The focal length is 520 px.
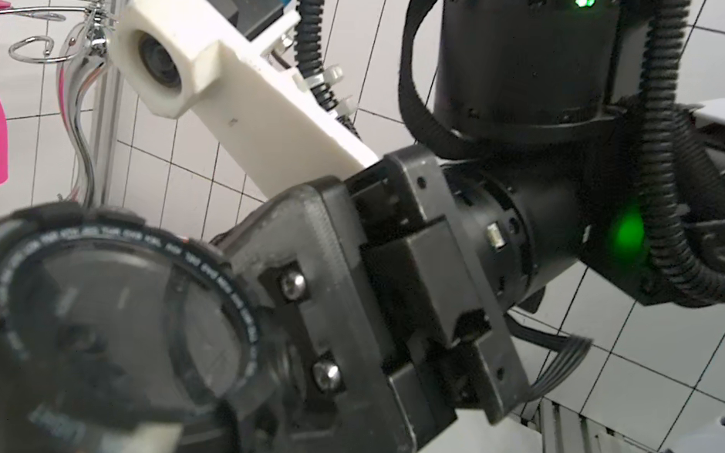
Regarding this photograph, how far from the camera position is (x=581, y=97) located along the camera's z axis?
0.525ft

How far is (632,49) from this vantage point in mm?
163

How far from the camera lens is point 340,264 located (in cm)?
12.3

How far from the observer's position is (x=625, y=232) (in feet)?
0.599

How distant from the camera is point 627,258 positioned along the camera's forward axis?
7.32 inches

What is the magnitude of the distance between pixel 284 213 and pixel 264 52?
52mm

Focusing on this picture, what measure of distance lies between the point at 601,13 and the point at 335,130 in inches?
3.02

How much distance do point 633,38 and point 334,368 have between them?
11.9cm

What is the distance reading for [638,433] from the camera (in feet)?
2.276

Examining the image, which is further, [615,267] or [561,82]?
[615,267]

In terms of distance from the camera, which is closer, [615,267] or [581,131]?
[581,131]

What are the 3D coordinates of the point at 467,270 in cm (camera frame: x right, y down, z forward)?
(2.3, 0.9, 13.1)

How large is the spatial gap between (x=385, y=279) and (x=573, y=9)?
8.8cm

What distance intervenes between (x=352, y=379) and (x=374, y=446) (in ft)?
0.045

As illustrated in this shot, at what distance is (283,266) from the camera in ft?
0.405

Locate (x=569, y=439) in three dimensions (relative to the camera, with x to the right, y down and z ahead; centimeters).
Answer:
(21.3, 21.2, 64.5)

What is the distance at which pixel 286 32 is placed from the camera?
0.151 metres

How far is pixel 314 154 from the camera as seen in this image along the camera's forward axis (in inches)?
6.11

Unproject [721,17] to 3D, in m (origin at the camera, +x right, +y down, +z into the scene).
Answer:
(0.345, -0.199, 0.581)

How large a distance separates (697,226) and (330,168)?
0.114 m
